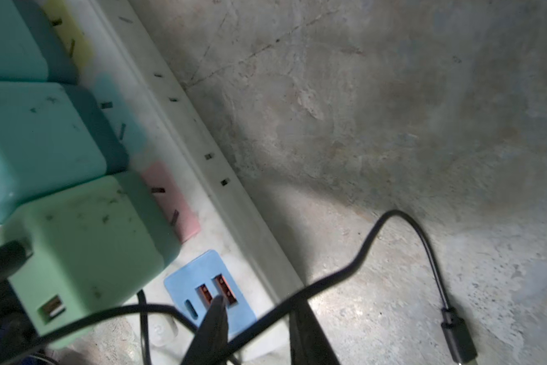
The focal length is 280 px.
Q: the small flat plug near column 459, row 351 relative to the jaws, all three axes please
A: 8.7 cm right / 3.6 cm down / 0.9 cm forward
